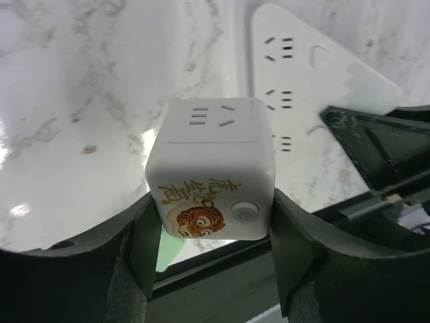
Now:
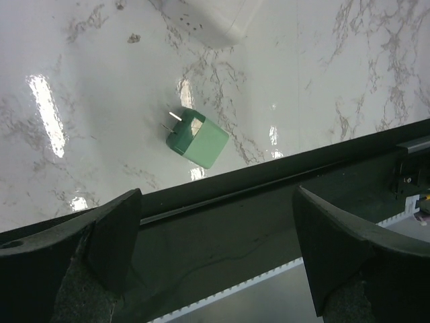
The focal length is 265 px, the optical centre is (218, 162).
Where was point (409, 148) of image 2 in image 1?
[350, 216]
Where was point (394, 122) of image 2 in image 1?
[340, 197]
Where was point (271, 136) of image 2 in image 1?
hidden
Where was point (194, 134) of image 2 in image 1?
hidden
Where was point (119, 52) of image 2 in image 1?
[71, 164]
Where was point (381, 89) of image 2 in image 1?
[331, 172]
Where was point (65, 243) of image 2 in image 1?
on the gripper
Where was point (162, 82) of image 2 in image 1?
[119, 188]
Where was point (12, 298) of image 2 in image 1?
on the gripper
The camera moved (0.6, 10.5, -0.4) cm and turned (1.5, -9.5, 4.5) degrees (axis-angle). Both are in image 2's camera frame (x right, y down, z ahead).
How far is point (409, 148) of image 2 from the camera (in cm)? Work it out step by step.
In image 1: (350, 216)
Lens distortion: small
Without the rotation = (350, 216) rotated by (-1.5, 9.5, -4.5) degrees = (416, 216)
Parallax in y = 216 - 148 = 68 px
Pixels from centre = 216 - 162 = 54 px
Depth = (focal length * move down - pixels from centre * move ahead) / parallax = (265 * 10.5 - 54 * (-0.4)) / 68 = (2782.5 - (-21.6)) / 68 = 2804.1 / 68 = 41.2 cm
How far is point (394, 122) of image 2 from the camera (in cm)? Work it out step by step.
In image 1: (340, 197)
Lens distortion: small
Without the rotation = (340, 197) rotated by (-1.5, 9.5, -4.5) degrees = (402, 195)
Parallax in y = 195 - 122 = 73 px
Pixels from centre = 195 - 162 = 33 px
Depth = (focal length * move down - pixels from centre * move ahead) / parallax = (265 * 10.5 - 33 * (-0.4)) / 73 = (2782.5 - (-13.2)) / 73 = 2795.7 / 73 = 38.3 cm
